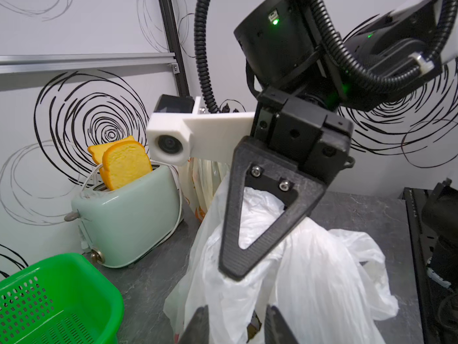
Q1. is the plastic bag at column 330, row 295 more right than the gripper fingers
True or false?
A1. true

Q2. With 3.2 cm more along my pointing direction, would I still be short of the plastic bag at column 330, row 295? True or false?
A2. false

